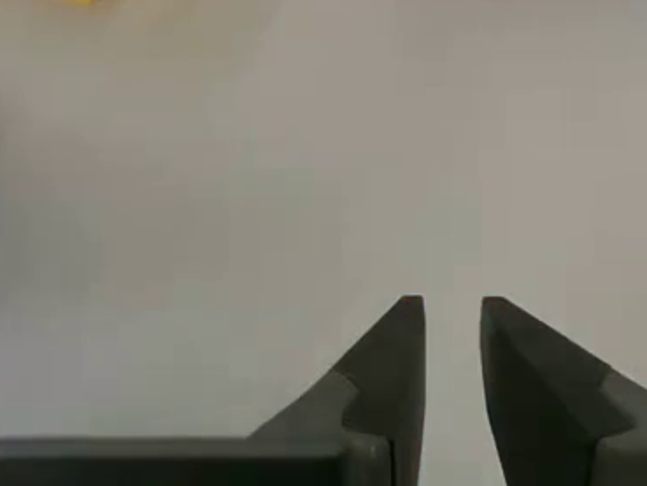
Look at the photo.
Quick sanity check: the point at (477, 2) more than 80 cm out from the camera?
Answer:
nope
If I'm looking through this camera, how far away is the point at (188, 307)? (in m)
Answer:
0.270 m
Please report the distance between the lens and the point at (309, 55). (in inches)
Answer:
12.5 in
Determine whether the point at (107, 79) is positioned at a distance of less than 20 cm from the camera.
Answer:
nope
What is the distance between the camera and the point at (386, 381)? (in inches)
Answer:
2.8 in
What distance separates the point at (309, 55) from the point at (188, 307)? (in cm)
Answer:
15.2 cm
